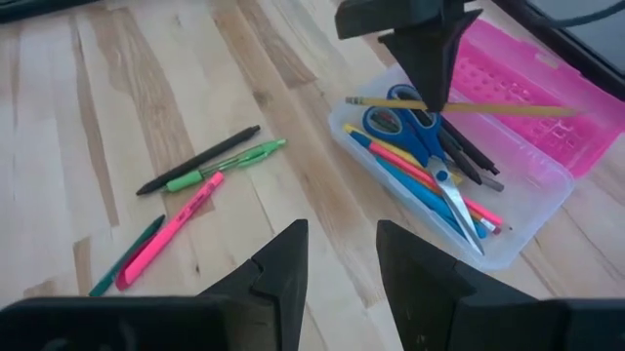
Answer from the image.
deeper of the dark pen near (200, 157) and the pink marker near (158, 244): The dark pen
the dark pen near (200, 157) to the green pen near (227, 162) straight line: 2.9 centimeters
farthest of the spot at pixel (201, 93) and the spot at pixel (437, 182): The spot at pixel (201, 93)
the green pen near (227, 162) distance to camera: 33.8 centimeters
